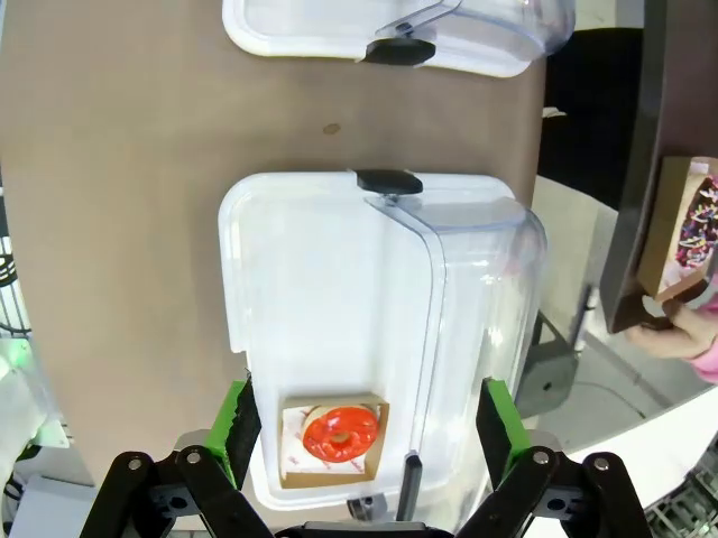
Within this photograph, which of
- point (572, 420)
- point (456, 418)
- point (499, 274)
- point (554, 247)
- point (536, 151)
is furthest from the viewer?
point (572, 420)

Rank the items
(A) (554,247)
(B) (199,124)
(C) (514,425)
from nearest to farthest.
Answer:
(C) (514,425)
(B) (199,124)
(A) (554,247)

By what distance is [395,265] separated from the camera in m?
0.427

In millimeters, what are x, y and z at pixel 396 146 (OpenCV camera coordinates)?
(36, -130, 386)

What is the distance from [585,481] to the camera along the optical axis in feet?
0.262

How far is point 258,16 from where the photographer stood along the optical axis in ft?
0.976

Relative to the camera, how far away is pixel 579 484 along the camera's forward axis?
0.080 meters

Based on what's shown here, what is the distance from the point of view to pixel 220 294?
403mm

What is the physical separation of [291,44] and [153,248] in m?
0.234

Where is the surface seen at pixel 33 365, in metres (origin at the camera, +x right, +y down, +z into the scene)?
(-0.541, 0.147, 0.506)

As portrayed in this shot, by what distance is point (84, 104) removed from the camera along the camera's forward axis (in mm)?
298

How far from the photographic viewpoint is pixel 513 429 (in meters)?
0.101

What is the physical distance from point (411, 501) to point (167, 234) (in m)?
0.329

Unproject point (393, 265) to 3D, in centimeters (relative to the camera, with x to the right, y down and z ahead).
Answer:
(3.5, -1.3, 42.7)

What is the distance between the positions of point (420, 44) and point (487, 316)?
0.706 ft

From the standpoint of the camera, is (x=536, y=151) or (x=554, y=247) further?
(x=554, y=247)

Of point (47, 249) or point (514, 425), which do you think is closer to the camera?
point (514, 425)

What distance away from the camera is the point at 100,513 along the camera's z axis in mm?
65

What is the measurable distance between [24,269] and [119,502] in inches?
16.37

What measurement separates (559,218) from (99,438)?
171.2 centimetres

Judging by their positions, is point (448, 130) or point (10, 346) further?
point (10, 346)

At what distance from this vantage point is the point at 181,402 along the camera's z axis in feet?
1.444

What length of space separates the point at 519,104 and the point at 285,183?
0.879 feet
